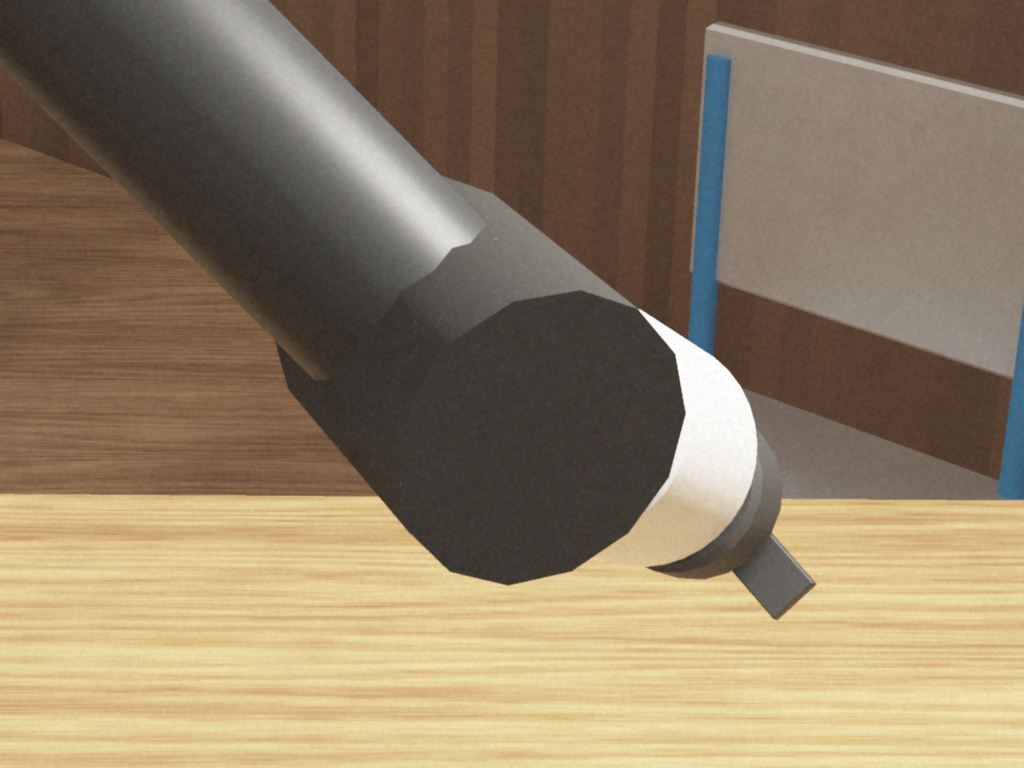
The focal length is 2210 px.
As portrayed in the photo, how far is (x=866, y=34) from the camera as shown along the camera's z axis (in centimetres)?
302.1

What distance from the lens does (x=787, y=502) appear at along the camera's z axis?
1.213 metres

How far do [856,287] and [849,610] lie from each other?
1.137 m

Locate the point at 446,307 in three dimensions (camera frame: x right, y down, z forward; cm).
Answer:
(-1.5, -1.8, 51.2)

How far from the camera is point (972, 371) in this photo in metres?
3.080

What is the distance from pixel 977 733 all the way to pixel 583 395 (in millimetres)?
554

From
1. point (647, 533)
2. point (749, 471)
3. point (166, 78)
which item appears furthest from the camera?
point (749, 471)

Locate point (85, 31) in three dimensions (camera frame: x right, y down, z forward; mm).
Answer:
(-100, -83, 519)

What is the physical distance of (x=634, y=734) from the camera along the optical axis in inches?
39.67

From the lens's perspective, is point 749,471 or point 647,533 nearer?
point 647,533

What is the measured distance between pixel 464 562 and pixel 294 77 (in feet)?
0.402

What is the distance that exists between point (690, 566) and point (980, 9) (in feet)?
7.702

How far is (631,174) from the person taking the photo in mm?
3373

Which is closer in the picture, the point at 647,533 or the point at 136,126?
the point at 136,126

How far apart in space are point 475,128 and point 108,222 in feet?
2.706

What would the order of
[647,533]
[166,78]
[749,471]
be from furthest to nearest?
[749,471], [647,533], [166,78]

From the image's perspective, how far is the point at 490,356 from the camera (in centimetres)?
50.6

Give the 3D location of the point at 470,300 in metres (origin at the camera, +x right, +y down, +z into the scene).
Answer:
(-0.010, -0.019, 0.510)

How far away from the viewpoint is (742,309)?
331.4 centimetres

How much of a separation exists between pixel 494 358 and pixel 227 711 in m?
0.547

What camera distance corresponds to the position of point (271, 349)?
11.602 ft

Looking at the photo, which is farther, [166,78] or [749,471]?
[749,471]

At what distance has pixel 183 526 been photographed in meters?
1.172
